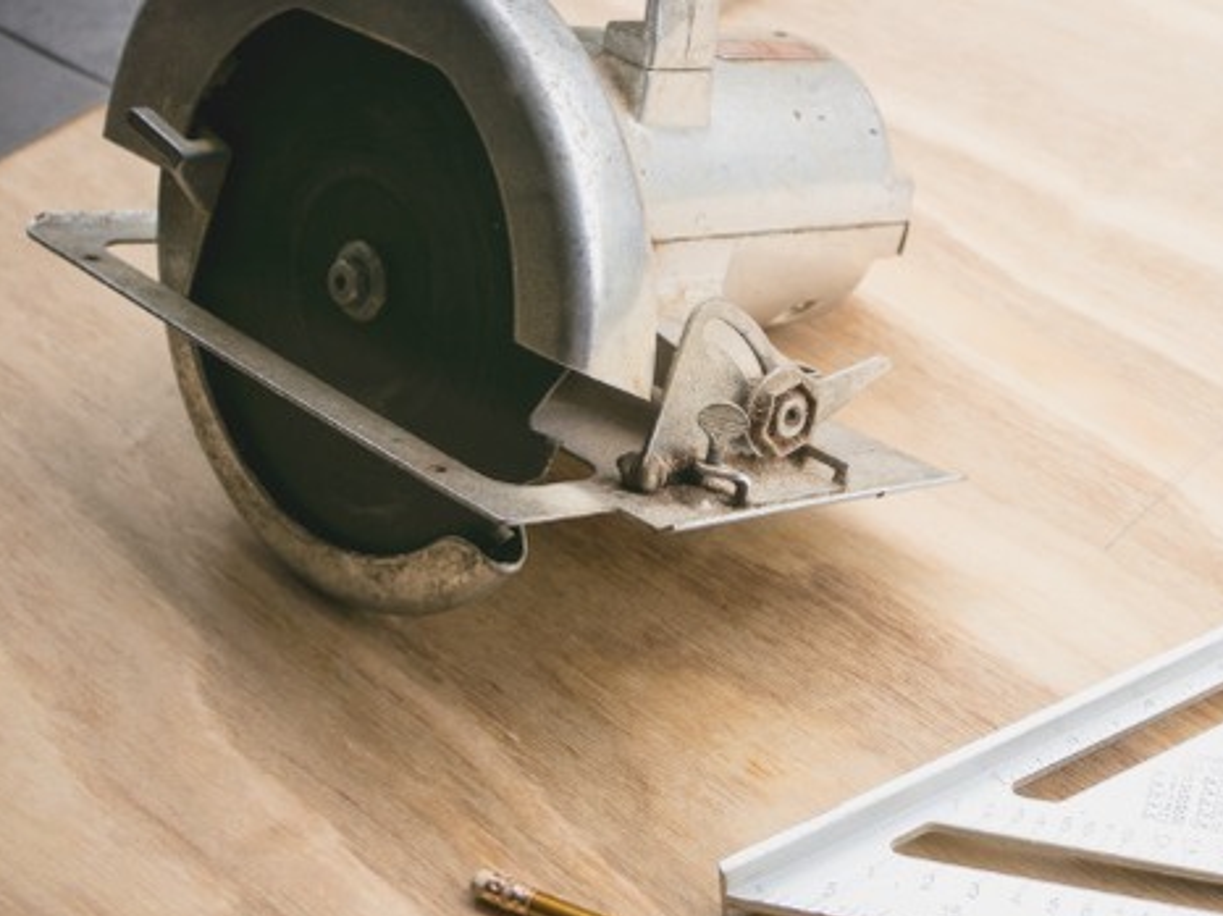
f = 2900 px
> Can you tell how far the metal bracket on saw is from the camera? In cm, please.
About 71 cm.
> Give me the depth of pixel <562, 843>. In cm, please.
About 72 cm.
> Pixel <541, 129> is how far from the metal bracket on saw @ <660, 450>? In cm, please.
About 8 cm.
